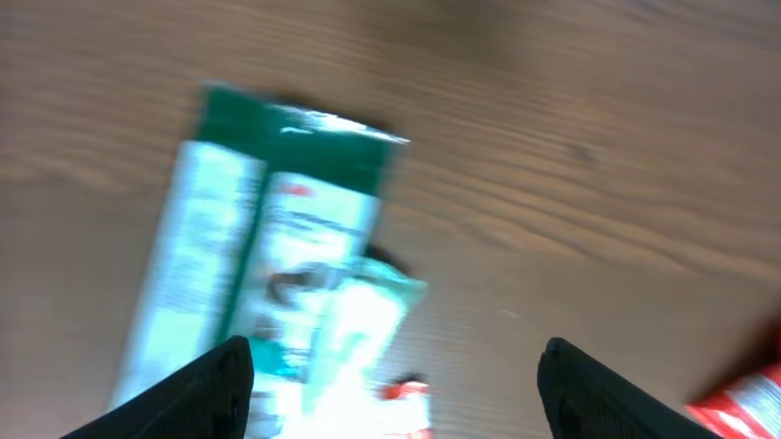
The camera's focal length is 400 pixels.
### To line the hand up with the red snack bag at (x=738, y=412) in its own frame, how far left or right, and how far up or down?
279 mm right, 207 mm down

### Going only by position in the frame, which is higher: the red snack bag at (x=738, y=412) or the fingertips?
the fingertips

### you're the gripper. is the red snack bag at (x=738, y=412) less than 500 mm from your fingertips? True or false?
true

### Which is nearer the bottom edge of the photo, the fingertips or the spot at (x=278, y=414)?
the spot at (x=278, y=414)

